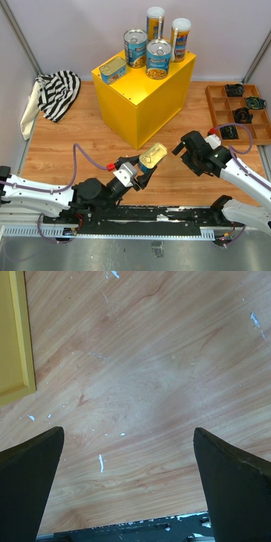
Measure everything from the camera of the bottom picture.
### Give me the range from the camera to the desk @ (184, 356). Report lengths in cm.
About 21.5 cm from the camera.

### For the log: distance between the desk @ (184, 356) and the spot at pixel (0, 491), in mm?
Best guess: 184 mm.

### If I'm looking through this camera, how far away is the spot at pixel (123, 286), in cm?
The spot at pixel (123, 286) sits about 21.4 cm away.

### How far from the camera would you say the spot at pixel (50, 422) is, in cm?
The camera is 33.9 cm from the spot at pixel (50, 422).

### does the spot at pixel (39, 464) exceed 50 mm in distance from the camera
yes

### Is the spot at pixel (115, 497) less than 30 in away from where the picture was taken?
yes

